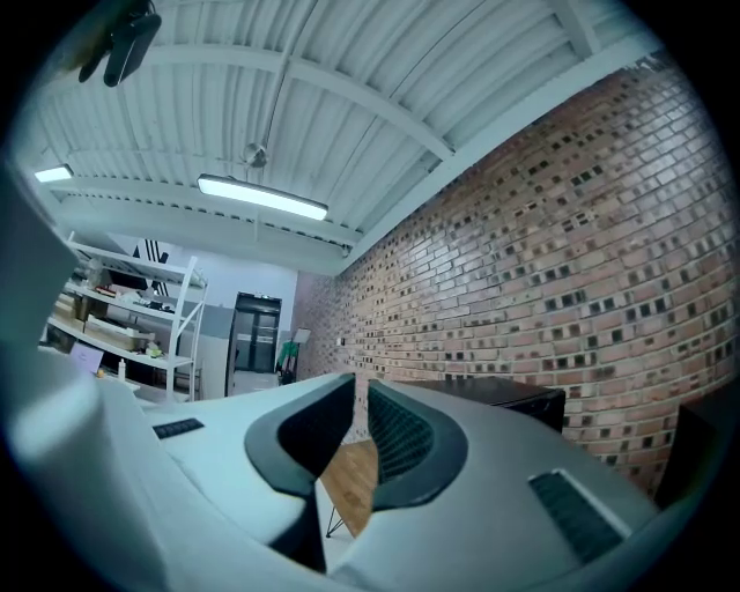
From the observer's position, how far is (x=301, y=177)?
1.588 m

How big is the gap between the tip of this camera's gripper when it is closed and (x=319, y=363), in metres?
3.152

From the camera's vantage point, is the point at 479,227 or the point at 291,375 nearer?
the point at 479,227

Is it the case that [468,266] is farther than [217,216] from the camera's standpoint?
No

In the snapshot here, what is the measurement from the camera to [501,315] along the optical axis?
2.351ft

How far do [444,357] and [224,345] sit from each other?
309.1 cm

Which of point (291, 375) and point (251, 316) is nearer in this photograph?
point (291, 375)

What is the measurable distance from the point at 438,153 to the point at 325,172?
1080 millimetres

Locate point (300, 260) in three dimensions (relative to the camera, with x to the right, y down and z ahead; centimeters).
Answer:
(-95.8, -41.2, 245.6)

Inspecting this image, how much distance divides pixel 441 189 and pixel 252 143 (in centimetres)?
144.2

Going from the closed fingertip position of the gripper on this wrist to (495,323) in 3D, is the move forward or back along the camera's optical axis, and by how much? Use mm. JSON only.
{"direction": "forward", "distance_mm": 627}

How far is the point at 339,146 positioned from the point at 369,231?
3.389 feet

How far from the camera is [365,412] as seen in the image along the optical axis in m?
1.492

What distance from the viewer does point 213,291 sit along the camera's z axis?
4050mm

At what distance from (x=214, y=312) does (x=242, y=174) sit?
7.211ft

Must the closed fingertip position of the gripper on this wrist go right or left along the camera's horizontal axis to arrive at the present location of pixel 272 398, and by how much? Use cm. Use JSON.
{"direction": "left", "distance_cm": 3.6}

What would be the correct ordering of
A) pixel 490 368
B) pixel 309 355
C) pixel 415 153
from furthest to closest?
pixel 309 355 → pixel 415 153 → pixel 490 368

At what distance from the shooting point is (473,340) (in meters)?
0.817

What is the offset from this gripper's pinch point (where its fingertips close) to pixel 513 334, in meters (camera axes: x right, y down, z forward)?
(0.687, 0.158, 0.537)

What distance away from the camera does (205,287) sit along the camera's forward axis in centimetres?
163.8

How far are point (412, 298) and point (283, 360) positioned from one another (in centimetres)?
483.7

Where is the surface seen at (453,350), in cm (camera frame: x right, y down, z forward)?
(50.5, 35.6, 90.4)

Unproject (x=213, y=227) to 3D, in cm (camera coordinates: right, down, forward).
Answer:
(-210.8, -85.5, 189.1)

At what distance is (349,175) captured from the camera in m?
1.589

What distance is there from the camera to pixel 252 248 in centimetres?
212.6

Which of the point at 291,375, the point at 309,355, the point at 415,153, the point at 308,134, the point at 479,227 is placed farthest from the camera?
the point at 291,375

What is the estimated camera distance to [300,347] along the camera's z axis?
180.76 inches
